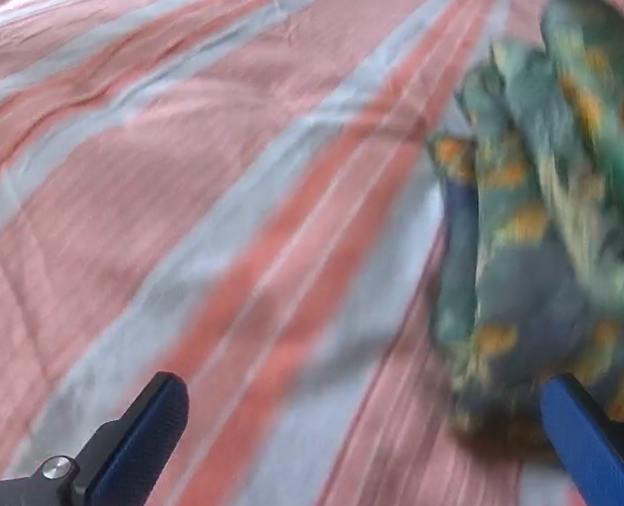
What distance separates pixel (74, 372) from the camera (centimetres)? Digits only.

14.4

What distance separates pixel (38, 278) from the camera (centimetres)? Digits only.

16.1

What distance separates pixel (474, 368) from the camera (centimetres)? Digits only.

15.0

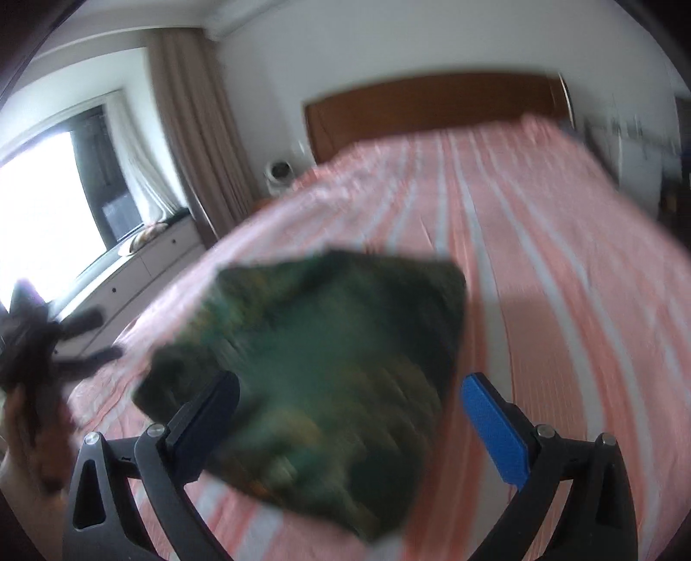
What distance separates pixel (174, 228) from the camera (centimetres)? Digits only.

146.5

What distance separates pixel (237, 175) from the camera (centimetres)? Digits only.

171.4

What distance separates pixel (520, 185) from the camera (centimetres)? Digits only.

67.4

